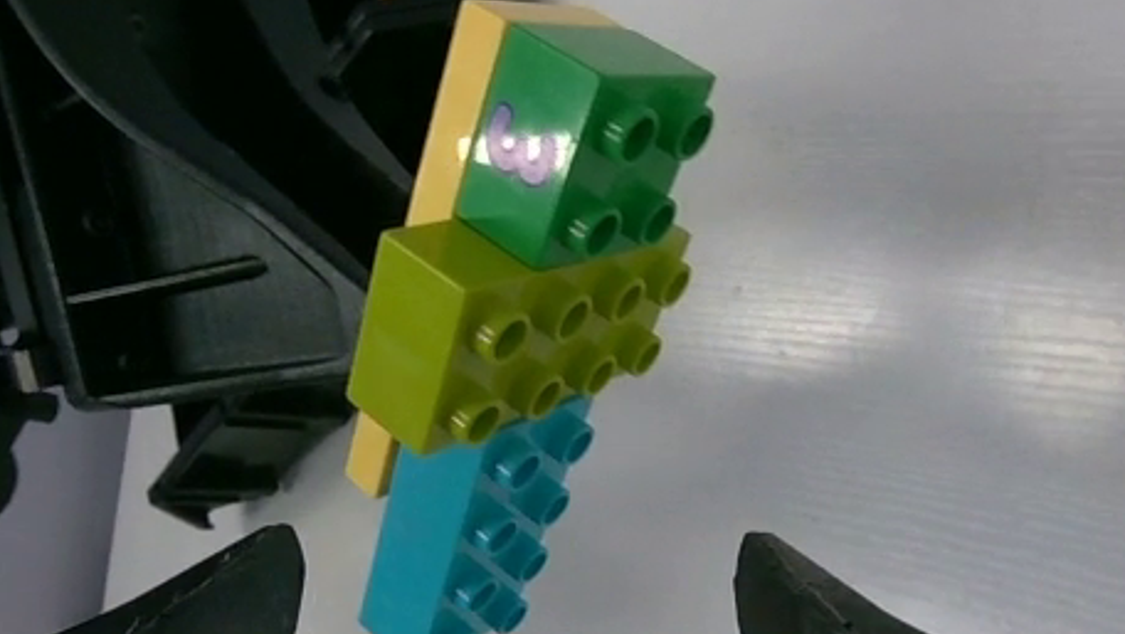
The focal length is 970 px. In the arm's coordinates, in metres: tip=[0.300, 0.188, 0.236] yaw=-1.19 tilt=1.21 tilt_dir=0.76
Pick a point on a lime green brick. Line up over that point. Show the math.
Lime green brick: pixel (477, 341)
Where the gripper would land: (1035, 576)
Error right in the image ≈ -0.001 m
Error up in the image ≈ 0.032 m
Image right, in the arm's axes = (cos(yaw), sin(yaw)) = (cos(-1.19), sin(-1.19)) = (0.372, -0.928)
Image up, in the arm's axes = (-sin(yaw), cos(yaw)) = (0.928, 0.372)
Move = error right × image right + error up × image up = -0.001 × (0.372, -0.928) + 0.032 × (0.928, 0.372) = (0.029, 0.013) m
New position = tip + move = (0.300, 0.188) + (0.029, 0.013) = (0.329, 0.201) m
Length of the move = √(0.029² + 0.013²) = 0.032 m
Lined up before the move (within 0.02 m)? 0.032 ≥ 0.02, so no
